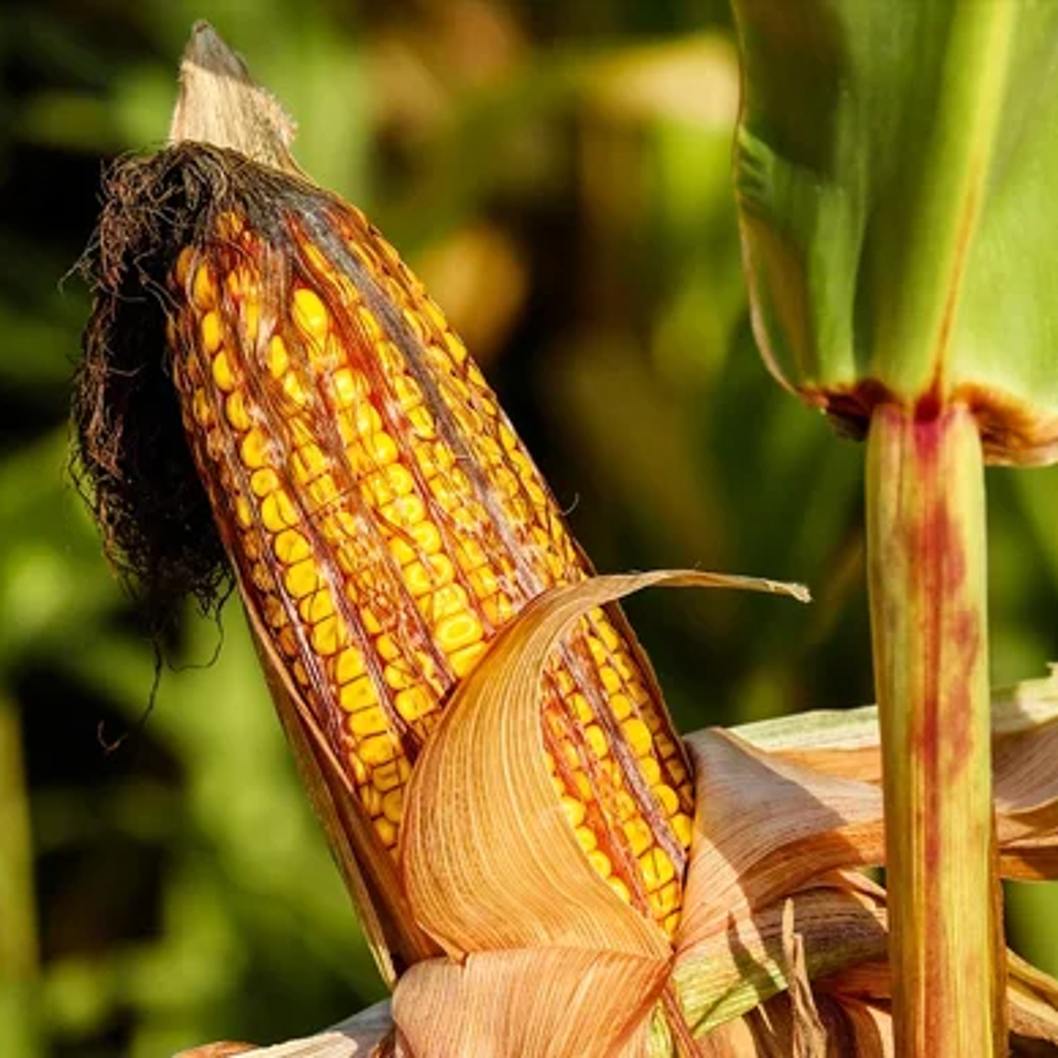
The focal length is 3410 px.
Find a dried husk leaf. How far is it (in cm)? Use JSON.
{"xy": [514, 805], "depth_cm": 62.2}
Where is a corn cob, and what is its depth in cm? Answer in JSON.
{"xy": [404, 530], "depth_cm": 63.6}
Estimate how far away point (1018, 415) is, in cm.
58.7
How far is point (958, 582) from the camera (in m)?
0.582
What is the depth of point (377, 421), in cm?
63.6
